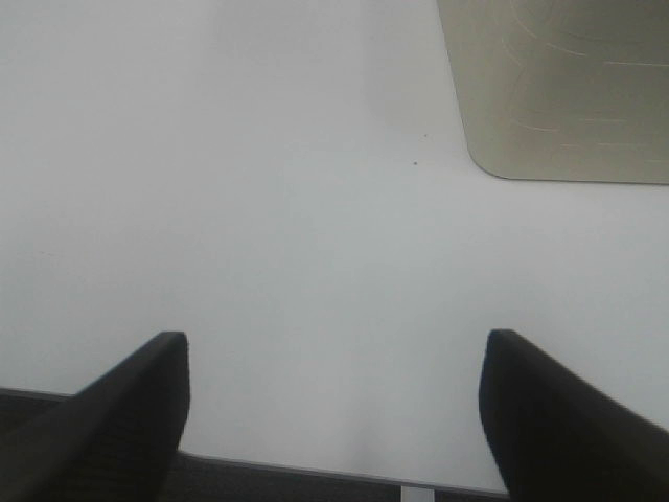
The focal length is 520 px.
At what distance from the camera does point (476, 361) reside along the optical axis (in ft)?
1.115

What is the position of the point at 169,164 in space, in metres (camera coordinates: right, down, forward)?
(-0.130, -0.054, 0.414)

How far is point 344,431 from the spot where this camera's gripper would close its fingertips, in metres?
0.211

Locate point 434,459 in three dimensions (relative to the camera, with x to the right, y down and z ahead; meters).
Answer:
(0.058, 0.132, 0.307)

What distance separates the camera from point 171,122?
0.437 metres

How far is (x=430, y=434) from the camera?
0.314 meters

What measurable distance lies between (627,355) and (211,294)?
280mm

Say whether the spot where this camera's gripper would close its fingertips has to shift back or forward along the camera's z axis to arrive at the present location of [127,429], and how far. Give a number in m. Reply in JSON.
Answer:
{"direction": "back", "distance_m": 0.035}

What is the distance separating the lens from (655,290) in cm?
37.7

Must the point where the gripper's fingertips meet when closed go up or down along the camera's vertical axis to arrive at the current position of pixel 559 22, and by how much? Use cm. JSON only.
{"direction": "up", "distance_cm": 15.1}

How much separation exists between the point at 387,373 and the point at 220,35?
355 mm

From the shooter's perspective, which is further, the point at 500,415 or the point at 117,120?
the point at 117,120

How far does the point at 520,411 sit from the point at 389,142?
0.357 metres

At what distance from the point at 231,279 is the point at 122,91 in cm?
21.0

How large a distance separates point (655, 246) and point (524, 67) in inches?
6.97

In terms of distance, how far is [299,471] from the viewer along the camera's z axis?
300 millimetres

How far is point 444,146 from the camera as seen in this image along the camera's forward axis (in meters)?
0.441

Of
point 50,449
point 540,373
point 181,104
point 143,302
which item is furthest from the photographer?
point 181,104

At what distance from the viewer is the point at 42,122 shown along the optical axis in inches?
16.90

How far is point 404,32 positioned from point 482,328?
1.026ft

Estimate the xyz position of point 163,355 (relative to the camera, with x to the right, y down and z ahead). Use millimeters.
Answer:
(-33, 24, 102)

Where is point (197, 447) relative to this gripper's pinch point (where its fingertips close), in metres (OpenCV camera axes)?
(-0.079, 0.092, 0.184)

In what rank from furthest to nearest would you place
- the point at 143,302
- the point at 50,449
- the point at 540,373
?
the point at 143,302 > the point at 540,373 > the point at 50,449

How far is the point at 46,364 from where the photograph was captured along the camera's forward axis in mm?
324

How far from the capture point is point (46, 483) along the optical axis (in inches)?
2.49

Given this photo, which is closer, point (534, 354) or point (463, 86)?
point (534, 354)
